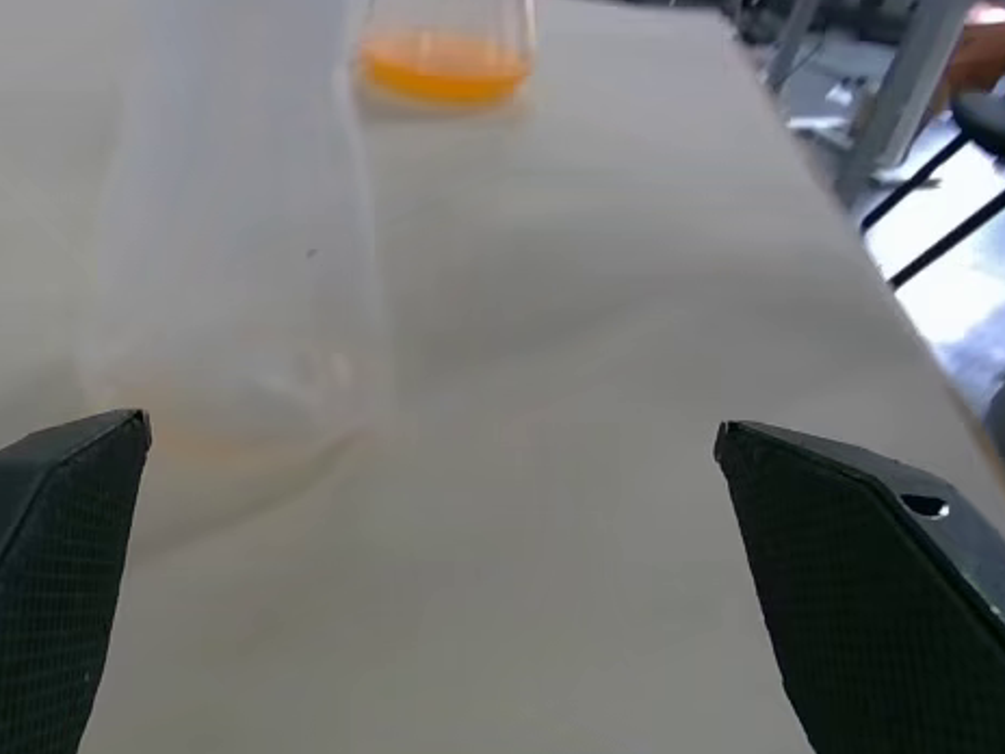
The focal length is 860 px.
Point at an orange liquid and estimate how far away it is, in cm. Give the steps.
Position in the image: (421, 63)
Edges: (358, 55), (523, 79)
Apparent size = √((523 - 358)² + (79 - 55)²) = 167 px
Physical size ≈ 8.7 cm
Depth = focal length · physical size / apparent size = 860 · 8.7 / 167 = 44.8 cm
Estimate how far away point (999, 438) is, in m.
0.267
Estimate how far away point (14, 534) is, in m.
0.068
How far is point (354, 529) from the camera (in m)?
0.199
